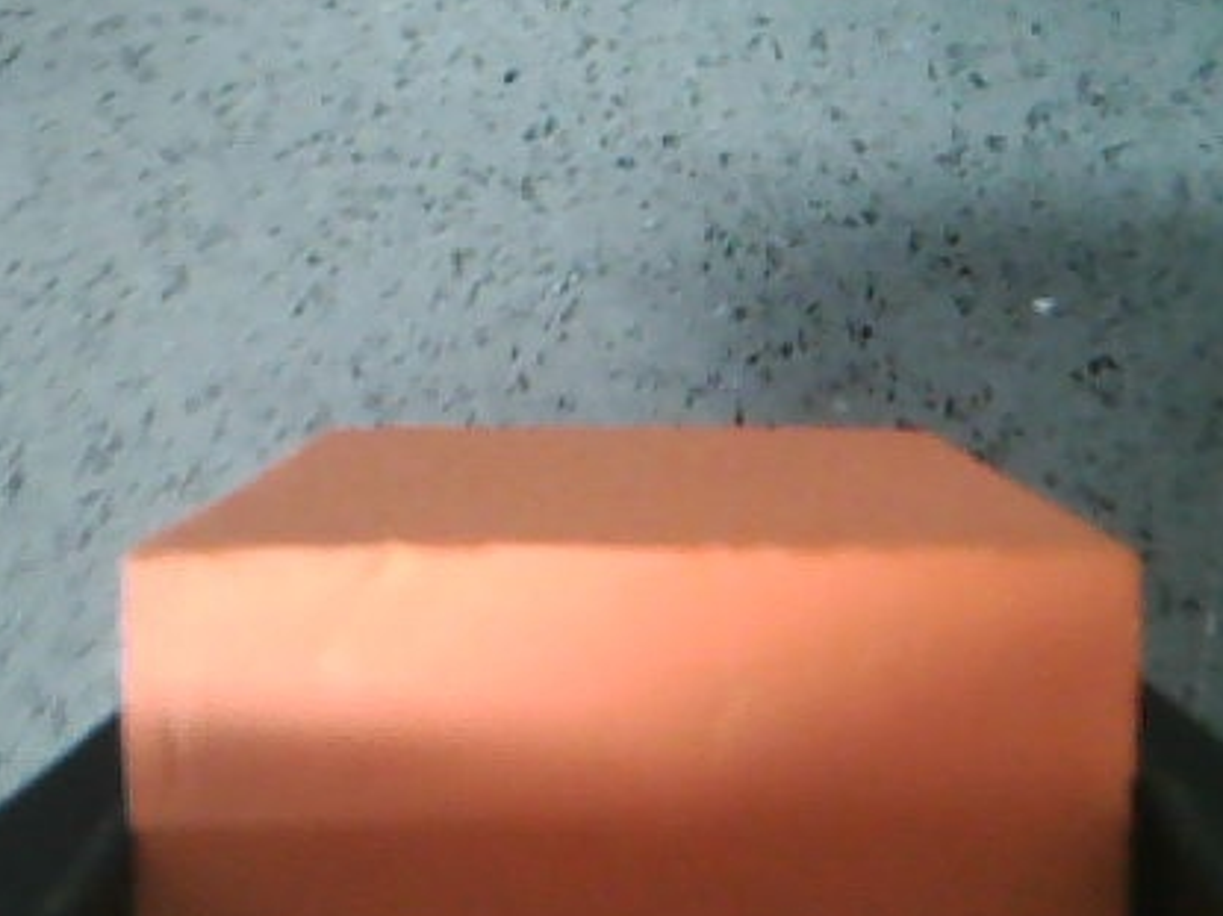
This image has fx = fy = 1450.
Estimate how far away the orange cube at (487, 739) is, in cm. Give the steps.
True size ≈ 5.7 cm
Edge pixels: (125, 739), (1133, 739)
Apparent size = 1133 - 125 = 1008 px
Distance from the camera = focal length × true size / apparent size = 1450 × 5.7 / 1008 = 8.2 cm
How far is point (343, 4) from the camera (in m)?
0.23
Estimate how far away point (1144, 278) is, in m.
0.20
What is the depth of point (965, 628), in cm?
8.2
